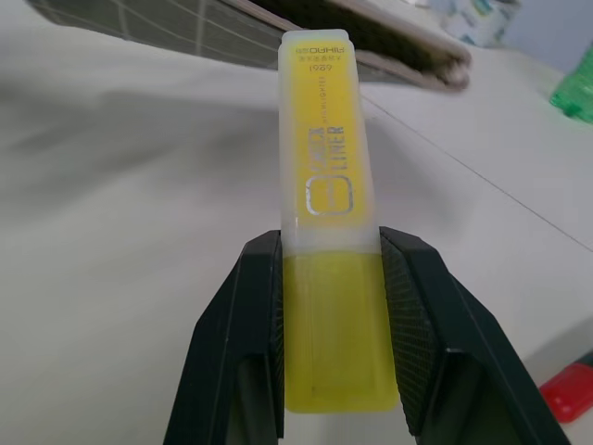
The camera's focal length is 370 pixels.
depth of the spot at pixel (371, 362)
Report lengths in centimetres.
7.7 cm
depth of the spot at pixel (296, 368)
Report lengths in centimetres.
7.7 cm
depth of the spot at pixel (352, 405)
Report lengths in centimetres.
7.5 cm
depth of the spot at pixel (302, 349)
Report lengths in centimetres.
7.9 cm
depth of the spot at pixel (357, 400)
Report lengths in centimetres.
7.5 cm
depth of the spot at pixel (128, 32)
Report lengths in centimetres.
17.5 cm
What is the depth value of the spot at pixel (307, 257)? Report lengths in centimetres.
8.6 cm
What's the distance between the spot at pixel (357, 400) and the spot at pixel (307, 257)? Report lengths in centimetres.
3.2 cm
